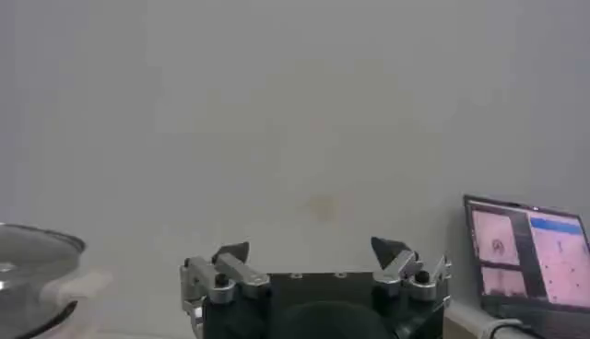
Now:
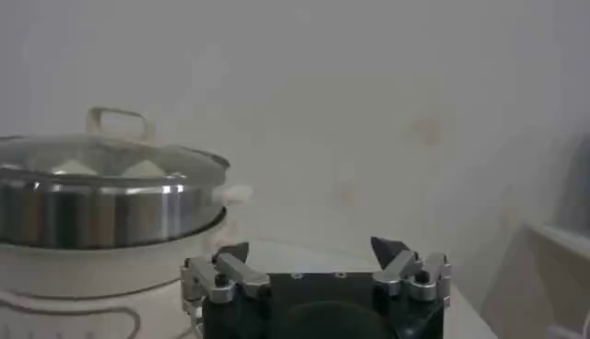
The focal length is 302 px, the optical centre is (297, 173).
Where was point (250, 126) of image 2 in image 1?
[139, 202]
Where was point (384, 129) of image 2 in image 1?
[281, 206]
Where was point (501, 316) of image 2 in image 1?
out of view
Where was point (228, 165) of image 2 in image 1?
[82, 249]
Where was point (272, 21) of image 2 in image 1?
[170, 98]
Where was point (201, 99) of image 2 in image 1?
[83, 171]
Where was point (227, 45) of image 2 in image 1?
[119, 117]
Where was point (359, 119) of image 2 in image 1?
[256, 196]
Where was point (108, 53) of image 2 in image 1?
out of view
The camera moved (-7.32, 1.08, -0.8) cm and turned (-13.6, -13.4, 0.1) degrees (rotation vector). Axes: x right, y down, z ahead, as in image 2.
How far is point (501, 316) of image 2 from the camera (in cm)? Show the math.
Match in image 1: out of view, so can't triangulate
Estimated depth ≈ 72.4 cm
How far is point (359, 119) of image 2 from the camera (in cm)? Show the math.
Match in image 1: (256, 196)
Lens distortion: small
Without the rotation = (256, 196) rotated by (13.6, 13.4, -0.1) degrees = (327, 124)
Shift in x = 327 − 359 = -32 px
Pixels from centre = 327 − 297 = 30 px
Depth = (focal length × move right − pixels from centre × move ahead) / shift = (302 × (-7.32) − 30 × (-0.8)) / (-32) = (-2210.64 − (-24)) / (-32) = -2186.64 / (-32) = 68.3 cm
